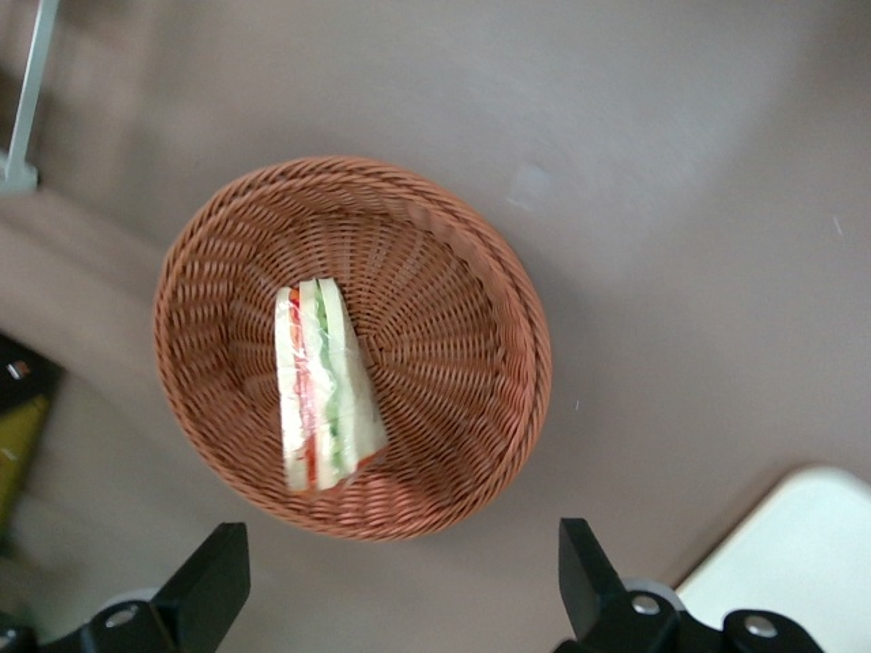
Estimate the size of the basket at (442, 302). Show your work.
Actual size: about 29.2 cm
Opposite edges: (190, 222), (515, 475)
Size in pixels = sqrt((515 - 190)^2 + (475 - 222)^2) = 412 px
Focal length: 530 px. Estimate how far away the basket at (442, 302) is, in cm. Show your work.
Distance from the camera = focal length * actual size / size in pixels = 530 * 29.2 / 412 = 37.6 cm
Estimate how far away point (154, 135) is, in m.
0.400
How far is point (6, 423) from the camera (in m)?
0.436
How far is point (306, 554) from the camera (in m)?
0.507
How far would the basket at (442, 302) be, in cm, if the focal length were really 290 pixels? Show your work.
Distance from the camera = focal length * actual size / size in pixels = 290 * 29.2 / 412 = 20.6 cm
